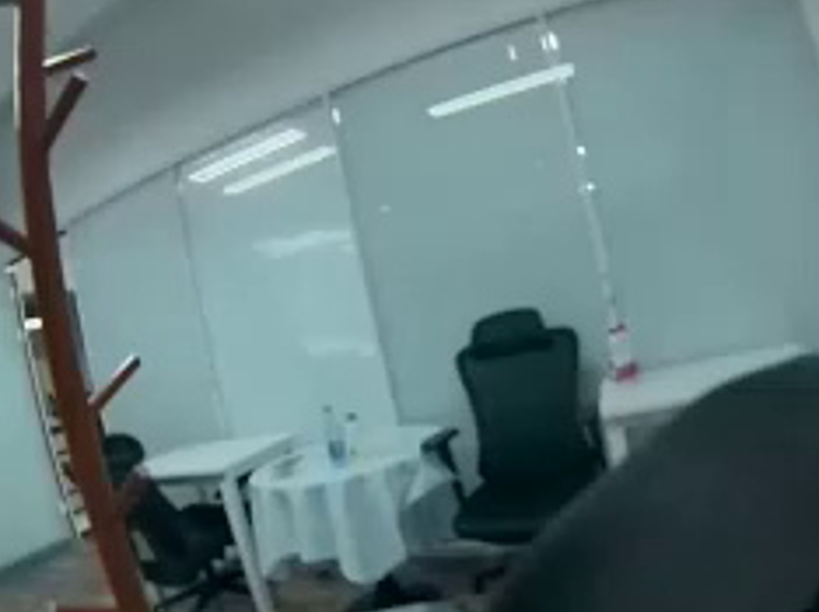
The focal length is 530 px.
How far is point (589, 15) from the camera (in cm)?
216.6
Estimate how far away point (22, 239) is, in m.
0.449
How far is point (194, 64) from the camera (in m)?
2.781
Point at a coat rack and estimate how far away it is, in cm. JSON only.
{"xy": [40, 120], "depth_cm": 46.2}
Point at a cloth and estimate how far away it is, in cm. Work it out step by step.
Location: (365, 512)
Endpoints: (346, 464), (363, 582)
Span in the image = sqrt((363 - 346)**2 + (582 - 464)**2) = 119 px
Physical span ~ 42.1 cm
Depth = focal length * physical span / span in the image = 530 * 42.1 / 119 = 187.5 cm
